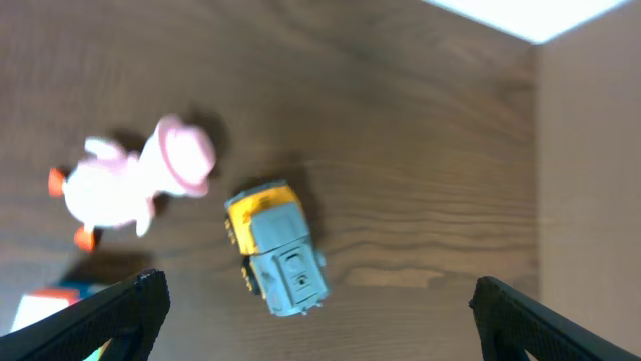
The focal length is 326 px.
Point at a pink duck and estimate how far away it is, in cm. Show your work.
Position in the image: (135, 180)
Edges: (72, 214), (202, 130)
Span in pixels = √((202 − 72)² + (214 − 130)²) = 155 px
Real span ≈ 10.8 cm
Depth = focal length × real span / span in pixels = 326 × 10.8 / 155 = 22.7 cm
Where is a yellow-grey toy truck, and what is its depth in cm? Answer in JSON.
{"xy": [278, 263], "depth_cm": 23.6}
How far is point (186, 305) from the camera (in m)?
0.273
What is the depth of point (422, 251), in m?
0.359
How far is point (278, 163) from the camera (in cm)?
31.5
